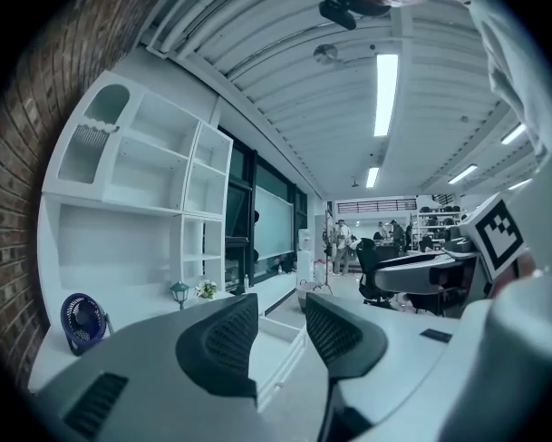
the point at (164, 164) depth (from camera) - 0.71m.
the drawer at (281, 341) range from camera - 0.53m.
camera range to the point at (352, 271) - 3.77m.
nearer item, the point at (232, 211) vs the point at (301, 272) - The point at (232, 211).
closer to camera (the point at (350, 154) vs the point at (283, 103)) - The point at (283, 103).
the point at (301, 272) / the drawer at (281, 341) distance - 2.24m.
spatial distance the point at (352, 271) to the point at (232, 211) - 3.91m.
